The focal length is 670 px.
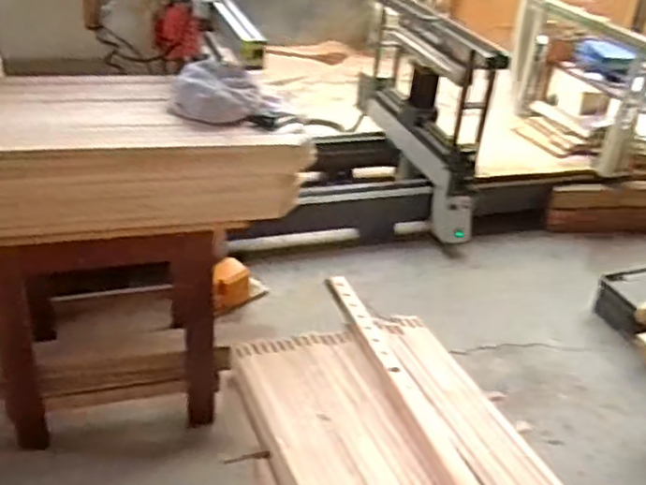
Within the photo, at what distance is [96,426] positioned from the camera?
2.005 meters

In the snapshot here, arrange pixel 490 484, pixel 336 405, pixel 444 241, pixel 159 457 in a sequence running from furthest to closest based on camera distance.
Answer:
1. pixel 444 241
2. pixel 159 457
3. pixel 336 405
4. pixel 490 484

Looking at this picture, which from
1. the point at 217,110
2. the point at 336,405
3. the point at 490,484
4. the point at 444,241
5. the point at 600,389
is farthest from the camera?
the point at 444,241

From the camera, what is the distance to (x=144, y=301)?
2.280 m

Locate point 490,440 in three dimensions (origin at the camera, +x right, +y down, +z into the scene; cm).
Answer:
(35.6, 42.2, 143.9)

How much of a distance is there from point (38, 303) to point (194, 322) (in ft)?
1.905

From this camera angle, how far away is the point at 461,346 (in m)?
2.574

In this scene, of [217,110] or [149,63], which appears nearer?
[217,110]

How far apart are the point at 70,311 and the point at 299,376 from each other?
1001mm

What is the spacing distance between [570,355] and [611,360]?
0.137 meters

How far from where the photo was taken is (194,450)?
6.809 feet

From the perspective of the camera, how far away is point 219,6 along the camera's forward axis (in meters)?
1.795

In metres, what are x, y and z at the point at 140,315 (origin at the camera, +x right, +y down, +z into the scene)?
(-0.616, 0.249, 2.284)

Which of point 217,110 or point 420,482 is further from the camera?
point 217,110

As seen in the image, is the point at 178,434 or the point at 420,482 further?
the point at 178,434

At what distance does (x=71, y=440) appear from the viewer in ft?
6.483

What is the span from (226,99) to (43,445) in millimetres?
1110

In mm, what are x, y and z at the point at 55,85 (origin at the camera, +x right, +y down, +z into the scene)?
(-745, -437, 1881)

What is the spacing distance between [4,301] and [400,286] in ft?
4.985

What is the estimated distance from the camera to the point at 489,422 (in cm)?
149.3

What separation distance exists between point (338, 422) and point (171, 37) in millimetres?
1297

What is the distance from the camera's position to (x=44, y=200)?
159.5 cm

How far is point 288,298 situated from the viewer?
8.326ft
